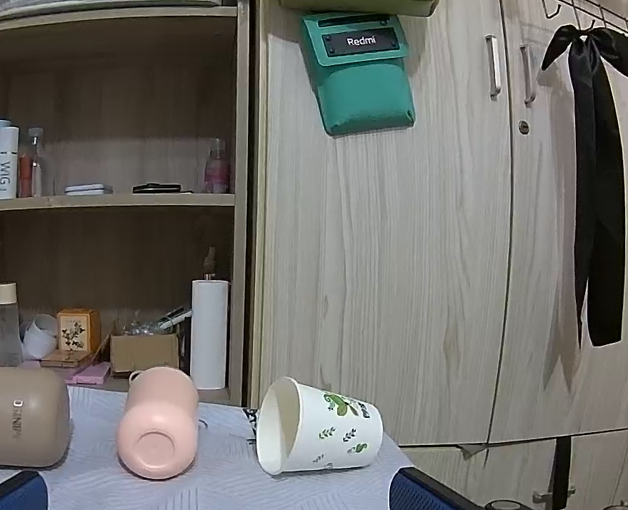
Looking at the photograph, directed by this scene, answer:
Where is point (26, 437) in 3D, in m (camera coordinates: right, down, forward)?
(-0.193, 0.120, 0.305)

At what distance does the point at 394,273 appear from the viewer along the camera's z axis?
29.44 inches

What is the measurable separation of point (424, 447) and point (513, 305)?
258mm

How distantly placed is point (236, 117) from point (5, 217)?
52.6 cm

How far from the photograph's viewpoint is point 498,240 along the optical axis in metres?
0.778

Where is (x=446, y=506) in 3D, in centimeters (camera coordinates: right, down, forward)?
(3.0, 5.2, 10.2)

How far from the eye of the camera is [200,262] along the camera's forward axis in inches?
40.05

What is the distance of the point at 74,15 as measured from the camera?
2.302 feet

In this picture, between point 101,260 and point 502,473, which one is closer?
point 502,473

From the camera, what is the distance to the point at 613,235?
686 millimetres

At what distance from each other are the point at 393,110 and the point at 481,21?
0.244 metres

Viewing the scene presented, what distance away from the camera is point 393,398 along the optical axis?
0.757 metres

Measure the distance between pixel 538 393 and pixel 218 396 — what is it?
527 mm

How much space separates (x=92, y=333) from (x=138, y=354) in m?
0.129

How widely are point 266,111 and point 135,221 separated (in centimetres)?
41.7

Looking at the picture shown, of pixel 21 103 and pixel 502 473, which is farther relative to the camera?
pixel 21 103

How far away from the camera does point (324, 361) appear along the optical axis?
0.734m

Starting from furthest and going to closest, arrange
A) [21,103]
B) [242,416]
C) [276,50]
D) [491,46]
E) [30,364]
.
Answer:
[21,103]
[30,364]
[491,46]
[276,50]
[242,416]

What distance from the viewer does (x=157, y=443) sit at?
1.088ft

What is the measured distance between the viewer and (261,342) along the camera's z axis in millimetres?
718

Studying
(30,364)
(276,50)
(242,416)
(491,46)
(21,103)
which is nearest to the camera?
(242,416)

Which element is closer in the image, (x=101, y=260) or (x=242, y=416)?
(x=242, y=416)

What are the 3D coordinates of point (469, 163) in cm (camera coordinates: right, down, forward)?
(23.3, -14.0, 76.4)
